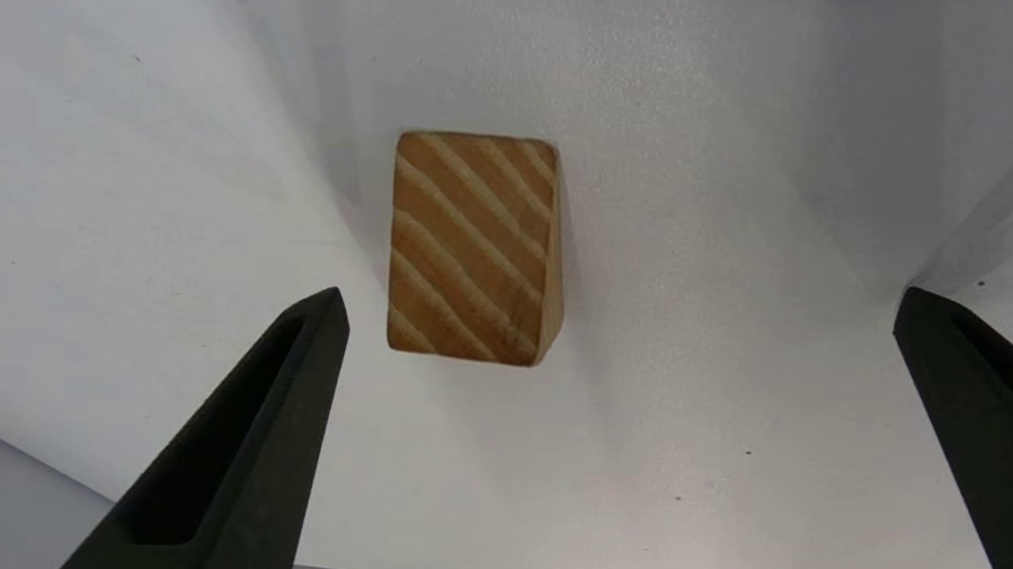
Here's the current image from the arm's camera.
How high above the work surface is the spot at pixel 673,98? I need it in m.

0.000 m

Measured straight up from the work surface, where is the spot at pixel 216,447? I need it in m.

0.056 m

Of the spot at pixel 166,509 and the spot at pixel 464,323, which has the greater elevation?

The spot at pixel 166,509

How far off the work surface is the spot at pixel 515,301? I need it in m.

0.019 m

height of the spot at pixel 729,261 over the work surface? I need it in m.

0.000 m

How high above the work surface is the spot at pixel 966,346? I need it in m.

0.024 m

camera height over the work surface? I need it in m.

0.085 m

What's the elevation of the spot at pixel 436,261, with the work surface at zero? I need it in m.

0.016 m

